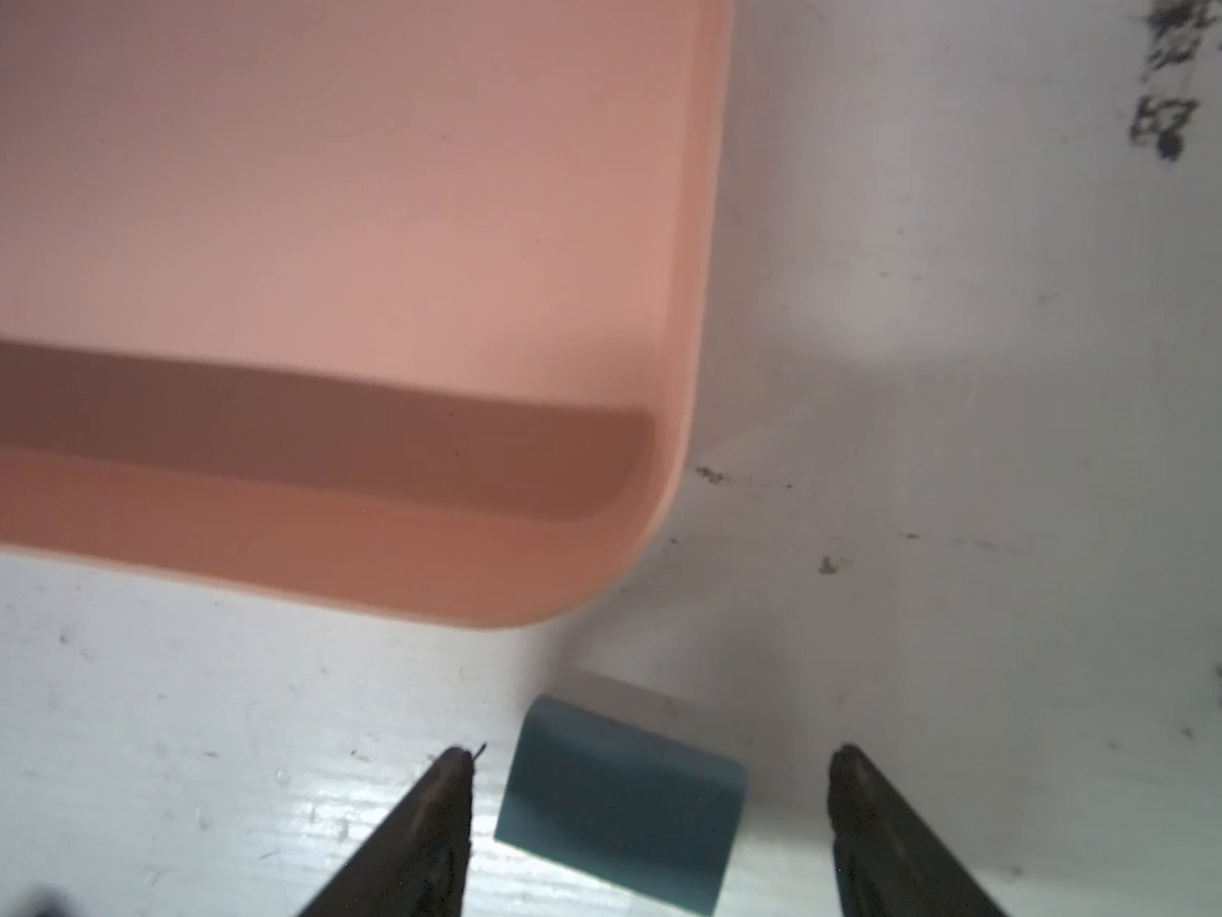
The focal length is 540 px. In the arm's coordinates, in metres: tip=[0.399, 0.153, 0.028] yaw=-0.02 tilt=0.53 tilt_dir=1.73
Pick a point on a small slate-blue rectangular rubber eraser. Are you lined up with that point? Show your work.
Small slate-blue rectangular rubber eraser: at (621, 802)
Where the gripper would land: (658, 760)
Gap right in the image ≈ -0.007 m
Gap up in the image ≈ -0.007 m
Image right, in the arm's axes = (cos(yaw), sin(yaw)) = (cos(-0.02), sin(-0.02)) = (1.000, -0.020)
Image up, in the arm's axes = (-sin(yaw), cos(yaw)) = (0.020, 1.000)
Move = gap right × image right + gap up × image up = -0.007 × (1.000, -0.020) + (-0.007) × (0.020, 1.000) = (-0.007, -0.007) m
Goal = tip + move = (0.399, 0.153) + (-0.007, -0.007) = (0.392, 0.146) m
Length of the move = √((-0.007)² + (-0.007)²) = 0.010 m
Lined up (within 0.02 m)? 0.010 < 0.02, so yes
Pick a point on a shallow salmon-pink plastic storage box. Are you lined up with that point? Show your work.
Shallow salmon-pink plastic storage box: at (304, 256)
Where the gripper would land: (658, 760)
Gap right in the image ≈ -0.076 m
Gap up in the image ≈ 0.094 m
Image right, in the arm's axes = (cos(yaw), sin(yaw)) = (cos(-0.02), sin(-0.02)) = (1.000, -0.020)
Image up, in the arm's axes = (-sin(yaw), cos(yaw)) = (0.020, 1.000)
Move = gap right × image right + gap up × image up = -0.076 × (1.000, -0.020) + 0.094 × (0.020, 1.000) = (-0.074, 0.096) m
Goal = tip + move = (0.399, 0.153) + (-0.074, 0.096) = (0.325, 0.249) m
Length of the move = √((-0.074)² + 0.096²) = 0.121 m
Lined up (within 0.02 m)? 0.121 ≥ 0.02, so no
